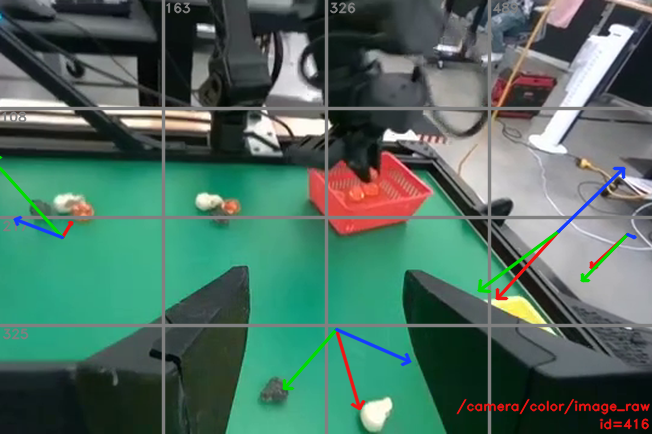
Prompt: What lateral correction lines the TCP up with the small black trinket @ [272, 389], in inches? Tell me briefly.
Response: My estimate is 1.1 in to the left.

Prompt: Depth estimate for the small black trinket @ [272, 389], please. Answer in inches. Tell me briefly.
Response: 13.4 in from the camera.

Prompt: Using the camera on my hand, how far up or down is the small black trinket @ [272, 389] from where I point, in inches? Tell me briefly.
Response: Roughly 8.0 in down.

